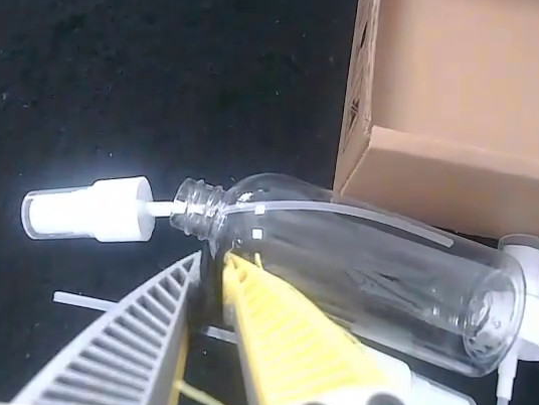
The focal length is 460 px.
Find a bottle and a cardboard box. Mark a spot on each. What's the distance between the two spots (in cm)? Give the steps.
Bottle: at (417, 288), depth ~ 14.6 cm
Cardboard box: at (464, 132), depth ~ 21.1 cm
Offset in the image plane ~ 7.4 cm
Depth offset = 21.1 - 14.6 = 6.5 cm
Total distance = sqrt(offset in the image plane**2 + depth offset**2) = sqrt(7.4**2 + 6.5**2) = 9.8 cm
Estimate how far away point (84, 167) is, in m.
0.205
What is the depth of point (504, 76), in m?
0.228
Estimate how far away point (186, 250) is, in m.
0.184
